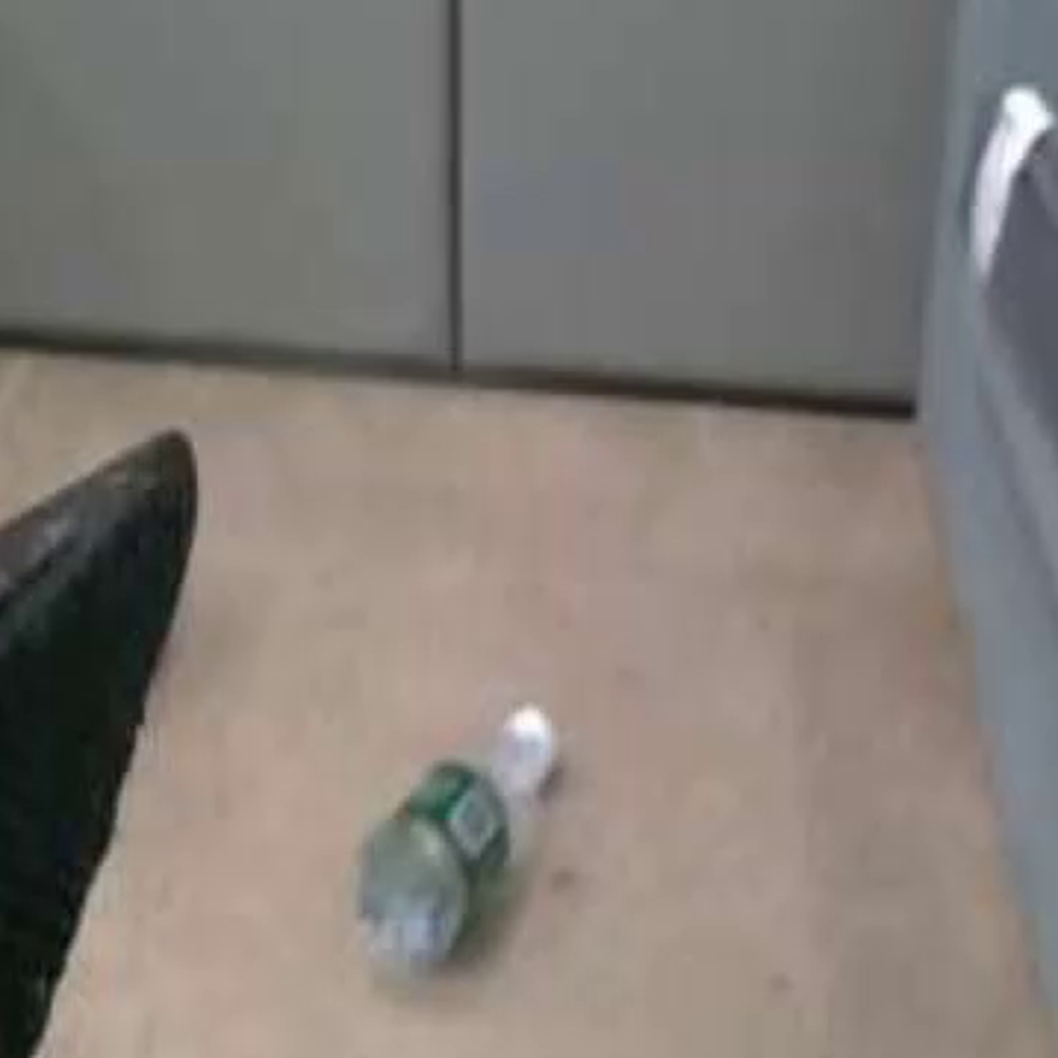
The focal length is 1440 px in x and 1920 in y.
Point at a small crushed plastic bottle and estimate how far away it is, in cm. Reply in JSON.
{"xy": [443, 853], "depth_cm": 72.6}
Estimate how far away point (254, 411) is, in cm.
116.2
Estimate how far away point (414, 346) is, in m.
1.252
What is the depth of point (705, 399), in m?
1.255
